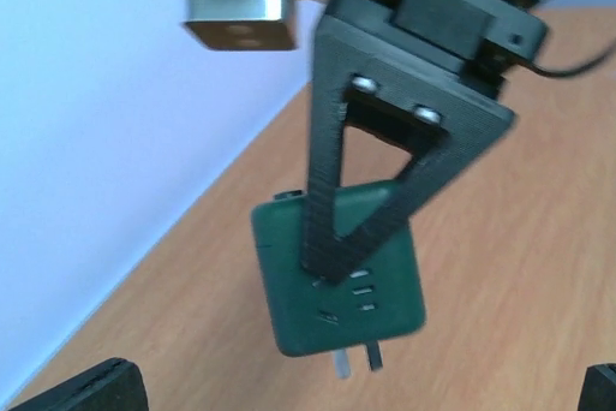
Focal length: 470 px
(1) Say how far the tool tip is from the dark green socket cube @ (376, 305). Measure in cm. Leave out the unit.
Solution: 7.0
